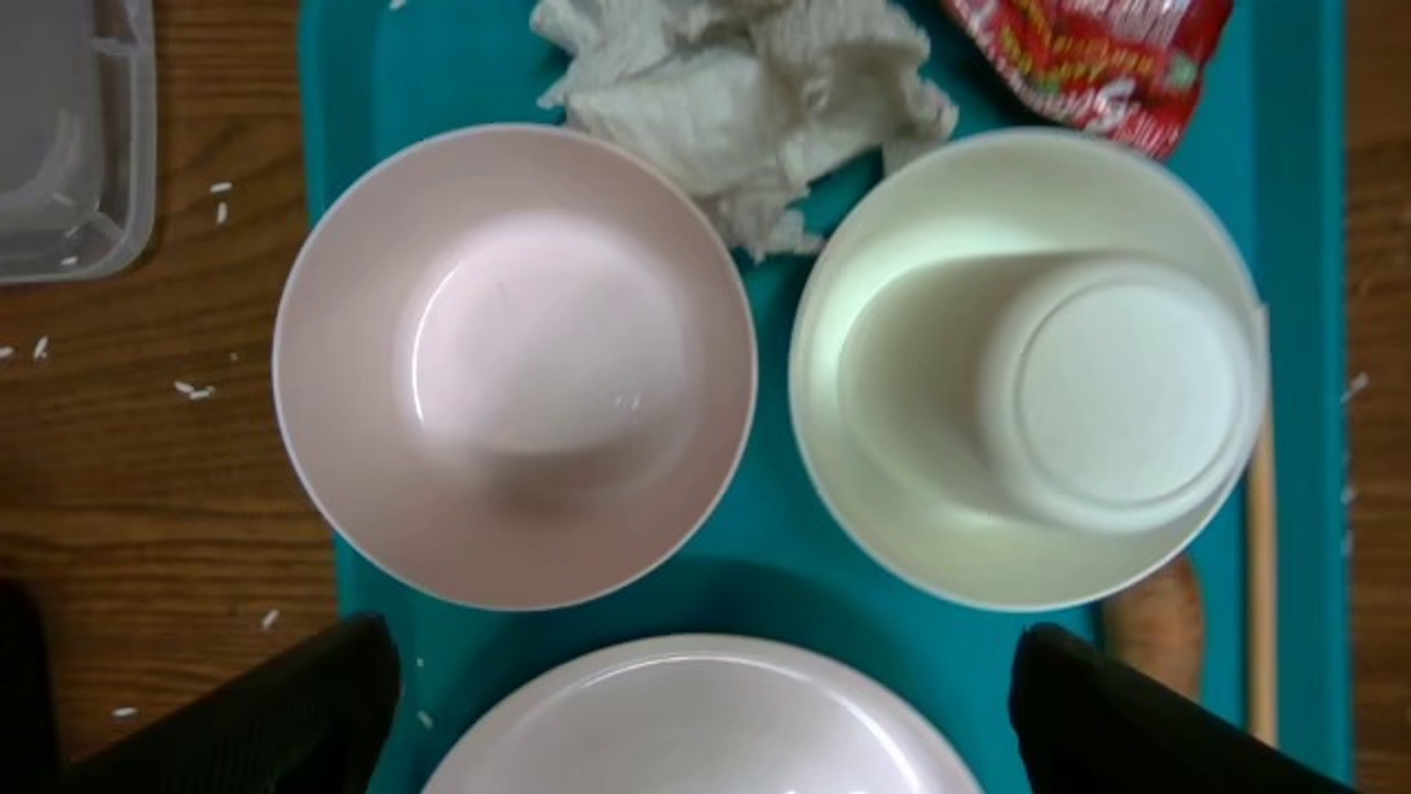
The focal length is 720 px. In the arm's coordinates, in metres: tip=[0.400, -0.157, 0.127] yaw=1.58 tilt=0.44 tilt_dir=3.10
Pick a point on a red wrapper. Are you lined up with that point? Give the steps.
Red wrapper: pixel (1099, 62)
Spot straight below the gripper: (695, 532)
Offset right in the picture ≈ 0.114 m
Offset up in the picture ≈ 0.129 m
Picture right, in the arm's axes = (cos(yaw), sin(yaw)) = (cos(1.58), sin(1.58)) = (-0.009, 1.000)
Picture up, in the arm's axes = (-sin(yaw), cos(yaw)) = (-1.000, -0.009)
Move = offset right * picture right + offset up * picture up = 0.114 * (-0.009, 1.000) + 0.129 * (-1.000, -0.009) = (-0.130, 0.113) m
Target = tip + move = (0.400, -0.157) + (-0.130, 0.113) = (0.270, -0.044) m
Distance to move = sqrt((-0.130)^2 + 0.113^2) = 0.172 m
Lined up (within 0.02 m)? 0.172 >= 0.02, so no
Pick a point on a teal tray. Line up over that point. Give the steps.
Teal tray: pixel (428, 67)
Spot straight below the gripper: (695, 532)
Offset right in the picture ≈ -0.082 m
Offset up in the picture ≈ 0.133 m
Picture right, in the arm's axes = (cos(yaw), sin(yaw)) = (cos(1.58), sin(1.58)) = (-0.009, 1.000)
Picture up, in the arm's axes = (-sin(yaw), cos(yaw)) = (-1.000, -0.009)
Move = offset right * picture right + offset up * picture up = -0.082 * (-0.009, 1.000) + 0.133 * (-1.000, -0.009) = (-0.132, -0.083) m
Target = tip + move = (0.400, -0.157) + (-0.132, -0.083) = (0.268, -0.240) m
Distance to move = sqrt((-0.132)^2 + (-0.083)^2) = 0.156 m
Lined up to begin with (within 0.02 m)? 0.156 >= 0.02, so no
